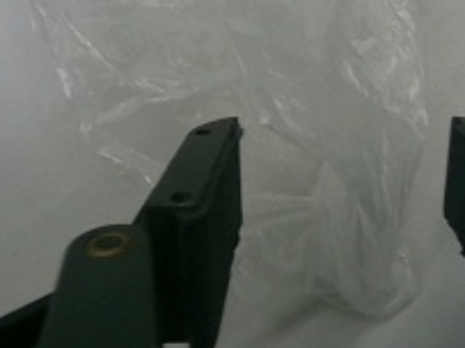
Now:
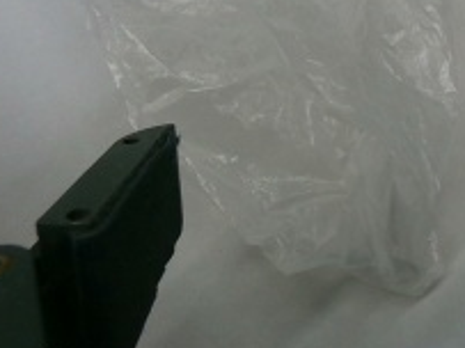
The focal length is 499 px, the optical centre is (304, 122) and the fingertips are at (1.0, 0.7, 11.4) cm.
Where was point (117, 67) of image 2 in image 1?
[68, 74]
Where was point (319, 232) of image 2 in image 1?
[285, 249]
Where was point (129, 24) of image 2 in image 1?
[82, 18]
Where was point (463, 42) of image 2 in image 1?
[443, 40]
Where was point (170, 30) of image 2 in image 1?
[129, 25]
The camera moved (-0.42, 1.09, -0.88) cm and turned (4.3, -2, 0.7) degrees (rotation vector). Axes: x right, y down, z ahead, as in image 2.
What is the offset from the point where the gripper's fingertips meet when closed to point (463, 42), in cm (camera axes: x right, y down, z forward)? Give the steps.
Same point in image 1: (443, 40)
Lens distortion: small
With the camera's turn undone = (443, 40) rotated by (-4.3, 2, -0.7) degrees = (460, 76)
Parallax in y = 76 - 42 = 34 px
Pixels from centre = 76 - 122 = -46 px
Depth = (focal length * move down - pixels from centre * move ahead) / parallax = (499 * 1.09 - (-46) * (-0.88)) / 34 = (543.91 - 40.48) / 34 = 503.43 / 34 = 14.8 cm
Right of the camera = (x - centre x) * depth / focal length = (463 - 304) * 14.8 / 499 = 4.7 cm
Down from the camera = (y - centre y) * depth / focal length = (42 - 122) * 14.8 / 499 = -2.4 cm
From the fingertips = (right, down, depth) - fingertips = (4.7, -2.4, 14.8) - (1.0, 0.7, 11.4) = (3.7, -3.1, 3.4) cm
Between the fingers? no
